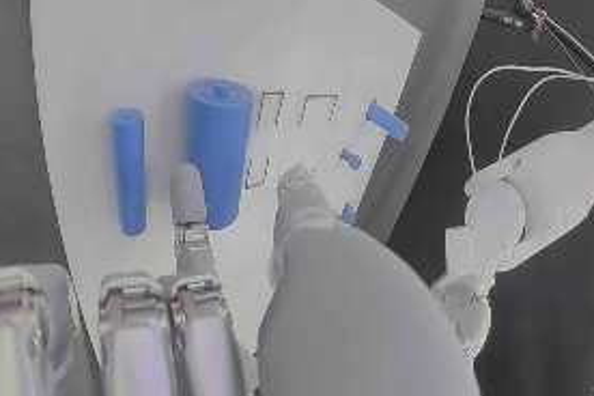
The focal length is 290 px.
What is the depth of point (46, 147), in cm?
10.0
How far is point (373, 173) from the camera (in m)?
0.42
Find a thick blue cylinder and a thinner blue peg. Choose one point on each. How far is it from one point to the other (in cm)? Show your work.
Thick blue cylinder: at (218, 149), depth ≈ 13.2 cm
Thinner blue peg: at (128, 171), depth ≈ 12.0 cm
Offset across the image ≈ 4.0 cm
Depth offset = 13.2 - 12.0 = 1.2 cm
Total distance = sqrt(offset across the image^2 + depth offset^2) = sqrt(4.0^2 + 1.2^2) = 4.2 cm
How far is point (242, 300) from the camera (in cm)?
29.9
